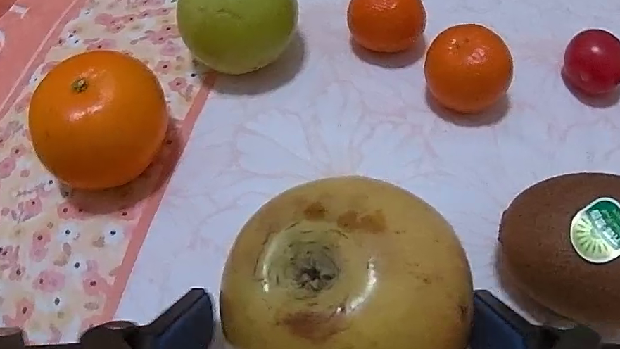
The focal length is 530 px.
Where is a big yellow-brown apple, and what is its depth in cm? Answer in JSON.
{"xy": [347, 301], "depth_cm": 11.4}
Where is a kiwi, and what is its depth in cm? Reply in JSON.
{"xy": [590, 257], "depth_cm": 13.9}
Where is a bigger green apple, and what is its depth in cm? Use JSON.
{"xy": [236, 13], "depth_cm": 20.4}
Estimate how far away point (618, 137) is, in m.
0.210
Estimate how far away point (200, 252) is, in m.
0.185
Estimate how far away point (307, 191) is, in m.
0.132
